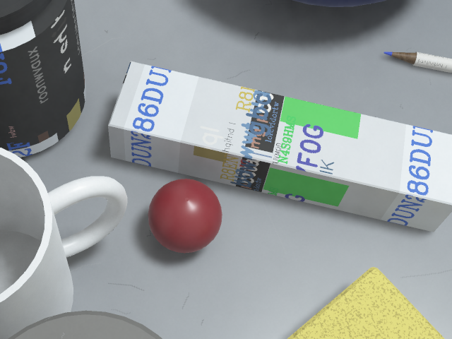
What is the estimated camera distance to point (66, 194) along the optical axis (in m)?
0.312

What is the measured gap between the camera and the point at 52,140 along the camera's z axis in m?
0.406

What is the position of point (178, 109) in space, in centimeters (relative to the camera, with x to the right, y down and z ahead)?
(-2.6, -3.4, 39.3)

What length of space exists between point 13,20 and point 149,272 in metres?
0.151

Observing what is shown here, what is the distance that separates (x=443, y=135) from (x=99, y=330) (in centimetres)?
24.2

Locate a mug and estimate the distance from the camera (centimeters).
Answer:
(25,235), 38.4 centimeters

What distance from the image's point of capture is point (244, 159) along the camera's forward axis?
0.385 metres

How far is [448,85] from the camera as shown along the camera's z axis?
46.6 cm

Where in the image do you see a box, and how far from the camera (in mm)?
(282, 147), 387 mm

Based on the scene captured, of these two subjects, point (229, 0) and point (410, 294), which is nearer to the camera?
point (410, 294)

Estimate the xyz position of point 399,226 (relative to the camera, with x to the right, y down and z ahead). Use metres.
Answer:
(0.101, 0.033, 0.413)

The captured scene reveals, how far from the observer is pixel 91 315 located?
0.244 m

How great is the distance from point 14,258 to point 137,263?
0.065 metres

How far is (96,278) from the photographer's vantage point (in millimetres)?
380

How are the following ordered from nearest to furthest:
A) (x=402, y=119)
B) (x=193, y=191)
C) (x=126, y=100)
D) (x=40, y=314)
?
(x=40, y=314), (x=193, y=191), (x=126, y=100), (x=402, y=119)

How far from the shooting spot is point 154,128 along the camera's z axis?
38.5cm

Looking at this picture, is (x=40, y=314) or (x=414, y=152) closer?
(x=40, y=314)

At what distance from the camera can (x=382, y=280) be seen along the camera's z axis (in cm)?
36.6
